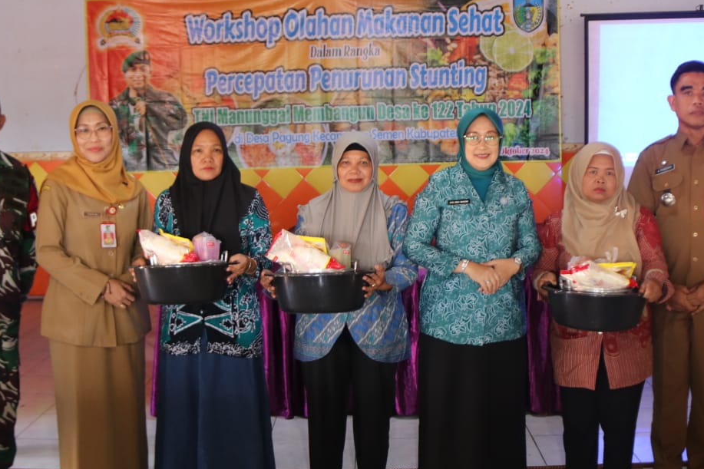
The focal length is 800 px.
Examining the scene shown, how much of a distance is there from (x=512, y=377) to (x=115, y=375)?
54.2 inches

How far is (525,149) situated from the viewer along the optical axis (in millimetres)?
6266

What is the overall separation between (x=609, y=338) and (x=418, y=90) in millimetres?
3935

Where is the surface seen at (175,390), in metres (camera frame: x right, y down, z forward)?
(-0.61, 0.54, 2.82)

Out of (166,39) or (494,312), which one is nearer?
(494,312)

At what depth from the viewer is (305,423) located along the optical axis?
3872 mm

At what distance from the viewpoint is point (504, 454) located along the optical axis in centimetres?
279

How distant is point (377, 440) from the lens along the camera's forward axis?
2861mm

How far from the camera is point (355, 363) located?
110 inches

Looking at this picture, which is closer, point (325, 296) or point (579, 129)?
point (325, 296)

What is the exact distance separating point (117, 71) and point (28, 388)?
2885 mm

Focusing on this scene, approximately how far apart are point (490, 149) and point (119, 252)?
51.8 inches

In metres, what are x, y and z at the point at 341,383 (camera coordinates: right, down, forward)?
(-0.04, 0.52, 2.82)

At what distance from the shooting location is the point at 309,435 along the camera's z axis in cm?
294

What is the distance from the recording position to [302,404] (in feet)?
12.0

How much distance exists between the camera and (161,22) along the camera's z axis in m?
6.35

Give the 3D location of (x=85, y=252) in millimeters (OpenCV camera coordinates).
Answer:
(-908, 62, 2754)

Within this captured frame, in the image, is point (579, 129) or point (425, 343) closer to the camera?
point (425, 343)

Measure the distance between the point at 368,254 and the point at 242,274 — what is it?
1.43 ft

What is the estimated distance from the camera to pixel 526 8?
20.4ft

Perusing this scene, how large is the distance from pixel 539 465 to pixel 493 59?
3777 millimetres
